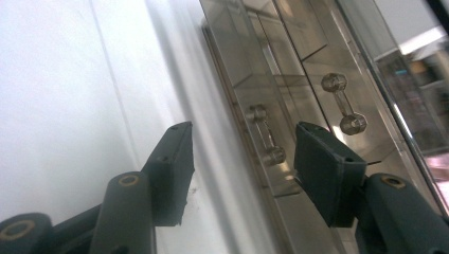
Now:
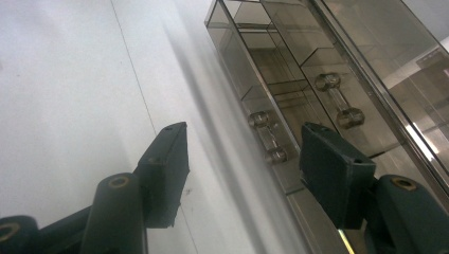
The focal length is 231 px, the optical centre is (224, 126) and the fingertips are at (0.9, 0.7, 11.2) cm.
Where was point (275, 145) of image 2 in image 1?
[272, 143]
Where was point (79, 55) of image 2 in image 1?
out of view
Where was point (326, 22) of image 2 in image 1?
[346, 18]
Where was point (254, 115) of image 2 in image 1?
[254, 108]
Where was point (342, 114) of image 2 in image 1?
[347, 119]
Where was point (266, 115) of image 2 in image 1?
[265, 110]
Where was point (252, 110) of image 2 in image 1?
[247, 101]
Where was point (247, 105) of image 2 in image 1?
[241, 94]
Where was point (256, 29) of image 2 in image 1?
[251, 12]
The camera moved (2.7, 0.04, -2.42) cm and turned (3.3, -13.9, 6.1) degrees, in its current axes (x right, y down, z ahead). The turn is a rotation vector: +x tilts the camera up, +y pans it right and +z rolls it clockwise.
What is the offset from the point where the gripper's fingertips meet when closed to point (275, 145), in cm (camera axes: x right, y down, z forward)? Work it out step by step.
Same point in image 1: (272, 143)
Lens distortion: small
With the camera's turn undone = (272, 143) rotated by (-3.3, 13.9, -6.1) degrees = (338, 150)
Disparity in x = 338 - 275 = 63 px
Pixels from centre = 338 - 224 = 114 px
Depth = (focal length * move right - pixels from centre * move ahead) / disparity = (231 * 2.7 - 114 * (-2.42)) / 63 = (623.7 - (-275.88)) / 63 = 899.58 / 63 = 14.3 cm
Right of the camera = (x - centre x) * depth / focal length = (275 - 224) * 14.3 / 231 = 3.2 cm
Down from the camera = (y - centre y) * depth / focal length = (145 - 126) * 14.3 / 231 = 1.2 cm
From the fingertips = (right, down, depth) - fingertips = (3.2, 1.2, 14.3) - (0.9, 0.7, 11.2) = (2.3, 0.5, 3.1) cm
Is that point where the fingertips would close? no
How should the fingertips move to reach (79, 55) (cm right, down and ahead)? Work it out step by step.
Same point in image 1: out of view, so can't triangulate
Estimated depth: about 17.9 cm
Right of the camera = (x - centre x) * depth / focal length = (79 - 224) * 17.9 / 231 = -11.2 cm
Down from the camera = (y - centre y) * depth / focal length = (55 - 126) * 17.9 / 231 = -5.5 cm
From the fingertips = (right, down, depth) - fingertips = (-11.2, -5.5, 17.9) - (0.9, 0.7, 11.2) = (-12.1, -6.2, 6.7) cm
Is that point where the fingertips would close? no
